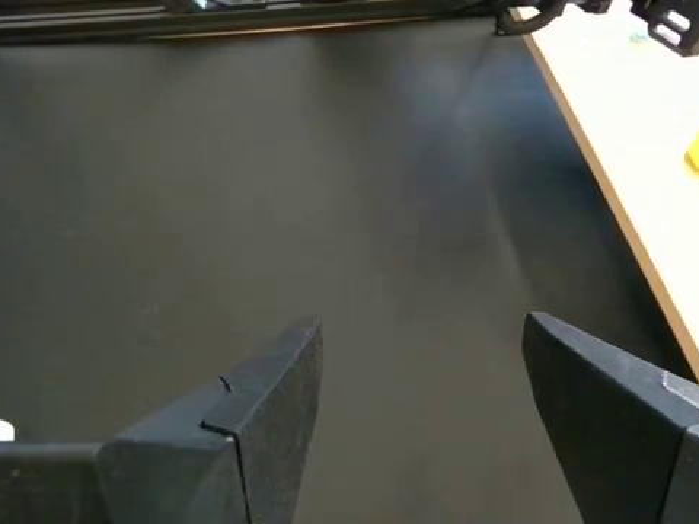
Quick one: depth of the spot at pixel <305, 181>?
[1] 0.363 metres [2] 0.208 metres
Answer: [1] 0.363 metres
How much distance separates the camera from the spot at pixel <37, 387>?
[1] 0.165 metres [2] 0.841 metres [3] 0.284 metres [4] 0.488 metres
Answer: [3] 0.284 metres
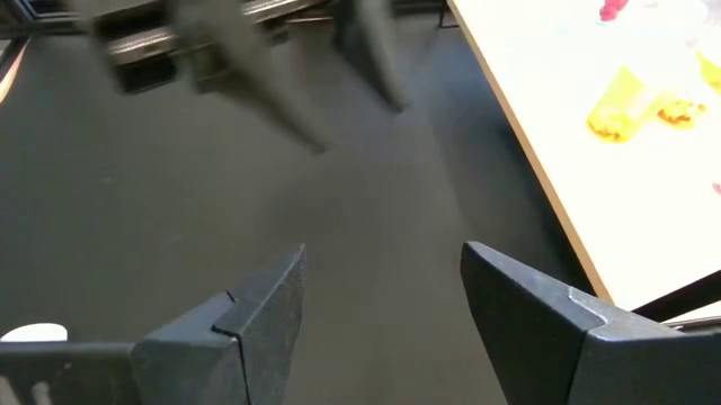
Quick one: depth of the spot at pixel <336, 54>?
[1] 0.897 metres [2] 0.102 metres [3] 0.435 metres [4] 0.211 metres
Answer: [3] 0.435 metres
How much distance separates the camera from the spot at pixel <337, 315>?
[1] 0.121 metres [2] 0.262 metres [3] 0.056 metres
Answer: [2] 0.262 metres
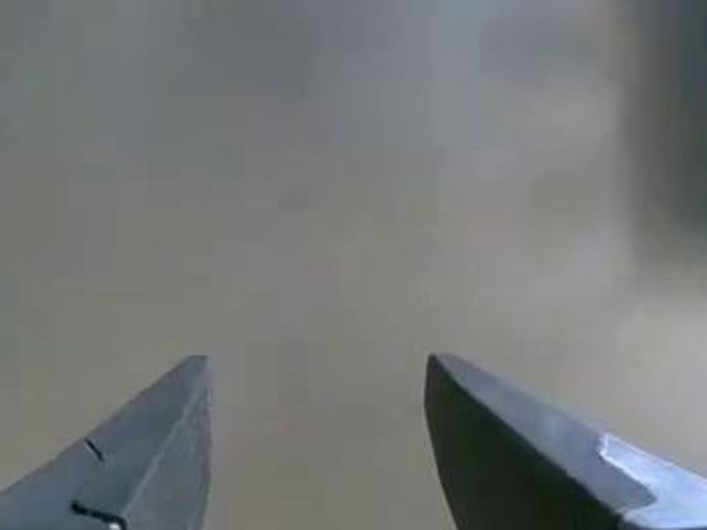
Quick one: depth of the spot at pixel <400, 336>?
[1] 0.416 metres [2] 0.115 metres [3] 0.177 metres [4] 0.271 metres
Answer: [4] 0.271 metres
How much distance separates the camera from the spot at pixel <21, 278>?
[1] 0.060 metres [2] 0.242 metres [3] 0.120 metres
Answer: [2] 0.242 metres
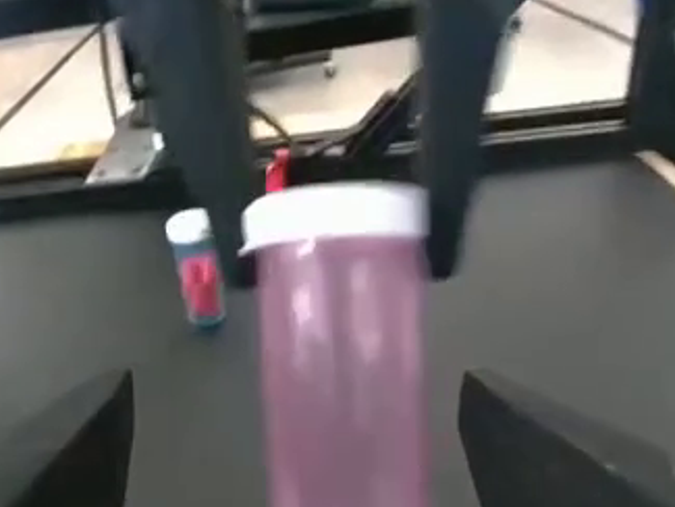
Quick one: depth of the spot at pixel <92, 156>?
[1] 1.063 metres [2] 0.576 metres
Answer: [2] 0.576 metres
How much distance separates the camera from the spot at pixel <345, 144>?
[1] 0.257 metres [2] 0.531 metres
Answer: [2] 0.531 metres
